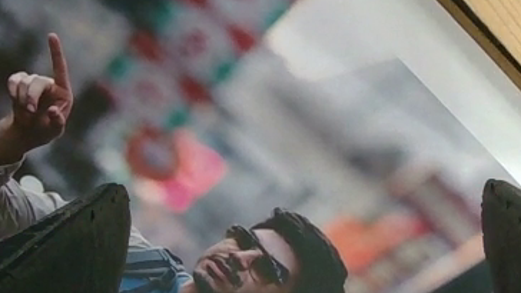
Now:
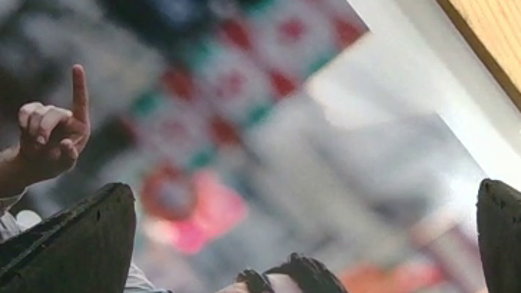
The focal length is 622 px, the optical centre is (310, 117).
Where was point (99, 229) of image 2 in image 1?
on the gripper
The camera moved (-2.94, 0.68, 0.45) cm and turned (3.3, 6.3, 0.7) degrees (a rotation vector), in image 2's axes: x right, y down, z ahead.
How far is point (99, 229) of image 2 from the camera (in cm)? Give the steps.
Match in image 1: it moves with the camera, so can't triangulate
Depth by eye ~ 12.5 cm
